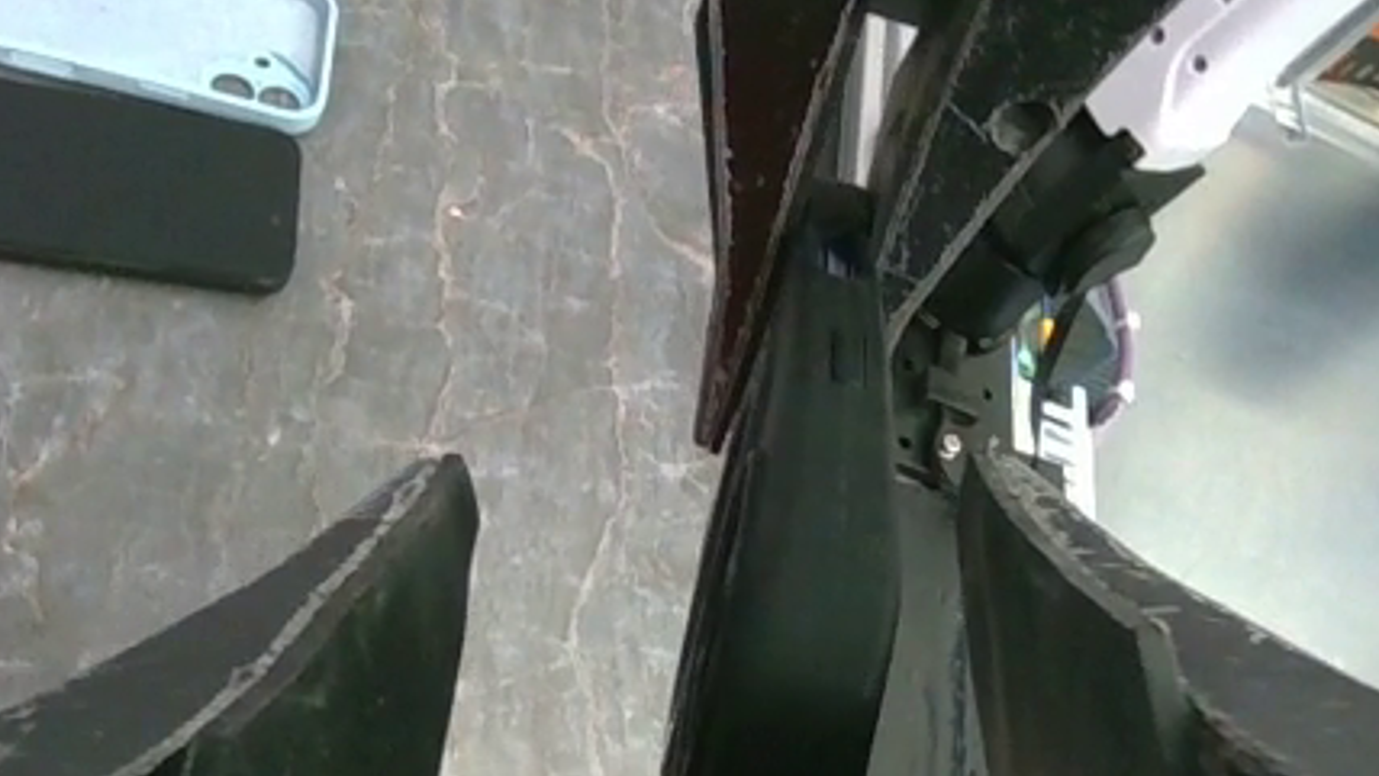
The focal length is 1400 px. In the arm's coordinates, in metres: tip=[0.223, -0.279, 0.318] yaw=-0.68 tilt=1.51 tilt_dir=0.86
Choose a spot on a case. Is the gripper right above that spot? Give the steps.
Case: at (794, 697)
Spot straight below the gripper: (714, 482)
Error right in the picture: about -0.007 m, ignoring height (the point only appears right of the landing spot because of the viewpoint)
Error up in the picture: about -0.036 m
Picture right, in the arm's axes = (cos(yaw), sin(yaw)) = (cos(-0.68), sin(-0.68)) = (0.778, -0.629)
Picture up, in the arm's axes = (-sin(yaw), cos(yaw)) = (0.629, 0.778)
Move = error right * picture right + error up * picture up = -0.007 * (0.778, -0.629) + (-0.036) * (0.629, 0.778) = (-0.028, -0.024) m
New position = tip + move = (0.223, -0.279) + (-0.028, -0.024) = (0.195, -0.303) m
Distance to move = sqrt((-0.028)^2 + (-0.024)^2) = 0.037 m
Lined up (within 0.02 m)? 0.037 >= 0.02, so no
